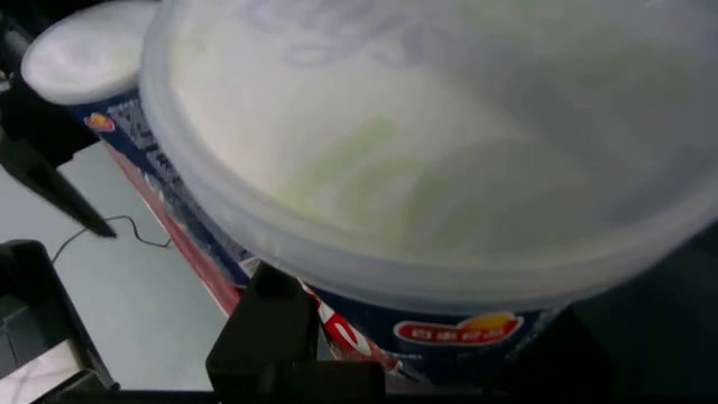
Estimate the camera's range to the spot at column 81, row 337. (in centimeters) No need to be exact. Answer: ~50 centimeters
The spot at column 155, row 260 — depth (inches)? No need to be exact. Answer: ~55 inches
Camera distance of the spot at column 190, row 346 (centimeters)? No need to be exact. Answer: ~122 centimeters
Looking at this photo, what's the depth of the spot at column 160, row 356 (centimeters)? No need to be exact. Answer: ~121 centimeters
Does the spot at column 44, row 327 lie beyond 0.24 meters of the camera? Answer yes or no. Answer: yes
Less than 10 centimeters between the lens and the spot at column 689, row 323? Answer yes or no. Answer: no
